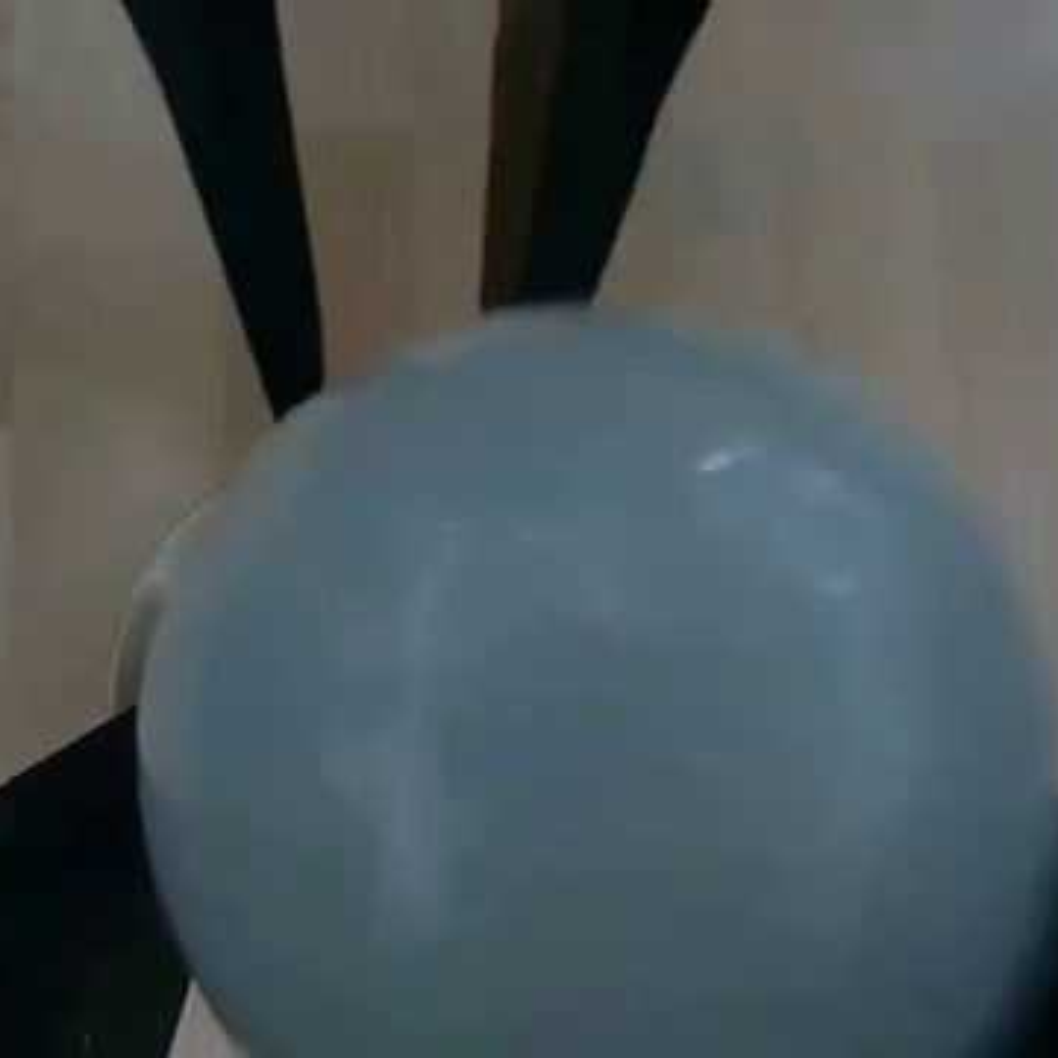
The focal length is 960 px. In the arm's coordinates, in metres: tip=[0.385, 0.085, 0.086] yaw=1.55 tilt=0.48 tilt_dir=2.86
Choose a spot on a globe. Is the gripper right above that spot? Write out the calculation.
Globe: at (598, 733)
Going straight down, the gripper lands at: (487, 696)
Offset right in the image ≈ -0.004 m
Offset up in the image ≈ 0.001 m
Image right, in the arm's axes = (cos(yaw), sin(yaw)) = (cos(1.55), sin(1.55)) = (0.021, 1.000)
Image up, in the arm's axes = (-sin(yaw), cos(yaw)) = (-1.000, 0.021)
Move = offset right × image right + offset up × image up = -0.004 × (0.021, 1.000) + 0.001 × (-1.000, 0.021) = (-0.001, -0.004) m
Target = tip + move = (0.385, 0.085) + (-0.001, -0.004) = (0.384, 0.081) m
Length of the move = √((-0.001)² + (-0.004)²) = 0.004 m
Lined up (within 0.02 m)? 0.004 < 0.02, so yes
